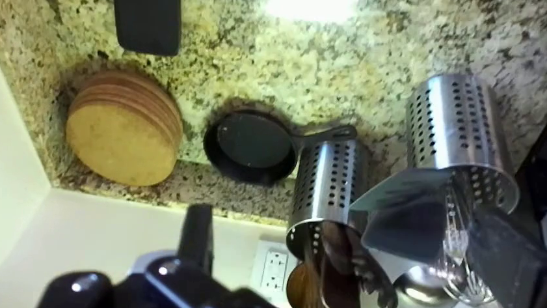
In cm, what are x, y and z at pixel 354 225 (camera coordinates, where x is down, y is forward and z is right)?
(9.6, 63.9, 10.8)

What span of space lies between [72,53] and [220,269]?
40.9 centimetres

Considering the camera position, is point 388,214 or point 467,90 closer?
point 388,214

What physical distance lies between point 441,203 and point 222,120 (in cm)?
37.3

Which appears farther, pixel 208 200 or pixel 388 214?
pixel 208 200

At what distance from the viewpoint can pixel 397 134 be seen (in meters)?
0.749

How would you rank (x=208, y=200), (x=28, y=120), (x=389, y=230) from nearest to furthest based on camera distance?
(x=389, y=230), (x=28, y=120), (x=208, y=200)

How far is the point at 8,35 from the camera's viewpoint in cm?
64.2

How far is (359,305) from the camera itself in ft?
1.939

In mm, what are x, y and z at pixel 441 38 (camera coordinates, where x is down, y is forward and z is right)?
(-147, 634, 216)

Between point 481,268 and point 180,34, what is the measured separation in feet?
1.978

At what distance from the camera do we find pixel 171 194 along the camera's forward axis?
2.648 feet

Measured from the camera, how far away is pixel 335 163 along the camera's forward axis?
2.376 ft

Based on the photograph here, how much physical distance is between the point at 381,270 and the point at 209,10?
0.409 meters

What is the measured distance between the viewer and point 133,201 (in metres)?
0.811

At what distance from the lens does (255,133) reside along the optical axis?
2.538ft

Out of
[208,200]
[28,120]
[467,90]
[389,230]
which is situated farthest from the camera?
[208,200]

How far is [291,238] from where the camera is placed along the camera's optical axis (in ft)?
2.259

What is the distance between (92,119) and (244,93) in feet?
0.771

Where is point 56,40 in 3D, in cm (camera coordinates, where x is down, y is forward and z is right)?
(-17.4, 73.4, -33.4)

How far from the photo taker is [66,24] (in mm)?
711

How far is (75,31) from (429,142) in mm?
530

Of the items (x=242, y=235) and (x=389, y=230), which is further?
(x=242, y=235)
